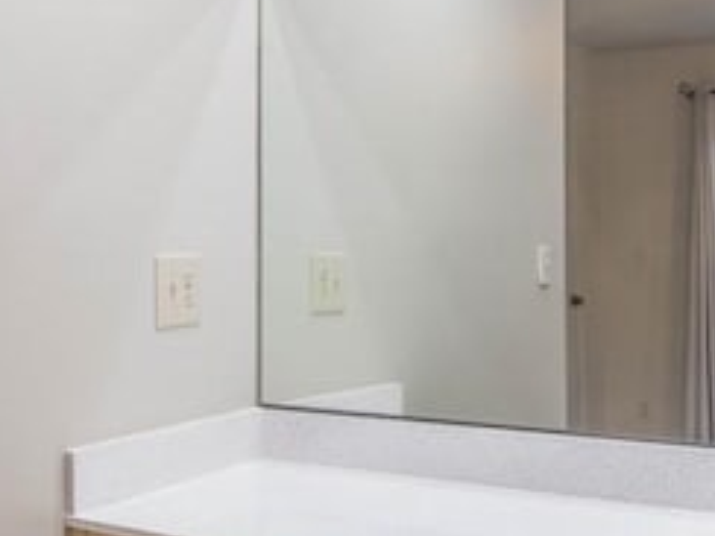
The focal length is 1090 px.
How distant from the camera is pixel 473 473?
6.15 ft

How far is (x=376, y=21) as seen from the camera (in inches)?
80.4

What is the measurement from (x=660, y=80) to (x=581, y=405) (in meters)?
0.55

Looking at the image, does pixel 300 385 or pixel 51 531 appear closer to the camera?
pixel 51 531

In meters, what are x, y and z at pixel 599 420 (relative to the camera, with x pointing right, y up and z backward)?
(0.40, -0.25, -1.77)

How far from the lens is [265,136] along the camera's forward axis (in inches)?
82.4

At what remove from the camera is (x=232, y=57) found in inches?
79.9

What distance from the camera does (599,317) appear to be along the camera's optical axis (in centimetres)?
180

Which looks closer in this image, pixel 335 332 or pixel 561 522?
pixel 561 522

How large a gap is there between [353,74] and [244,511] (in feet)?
2.81

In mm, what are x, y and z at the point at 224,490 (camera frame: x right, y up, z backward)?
(-223, -376, -1829)

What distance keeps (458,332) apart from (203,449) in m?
0.50

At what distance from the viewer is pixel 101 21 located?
1.72 meters

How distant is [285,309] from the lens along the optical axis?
2.08m

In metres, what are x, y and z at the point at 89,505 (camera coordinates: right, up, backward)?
(-0.41, -0.37, -1.68)

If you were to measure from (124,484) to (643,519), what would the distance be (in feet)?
2.68

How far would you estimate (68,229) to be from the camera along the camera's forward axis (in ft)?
5.42

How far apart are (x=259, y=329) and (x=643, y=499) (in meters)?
0.79

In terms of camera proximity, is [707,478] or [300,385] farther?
[300,385]

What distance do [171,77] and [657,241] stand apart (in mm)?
859

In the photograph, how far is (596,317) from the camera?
1.80 metres
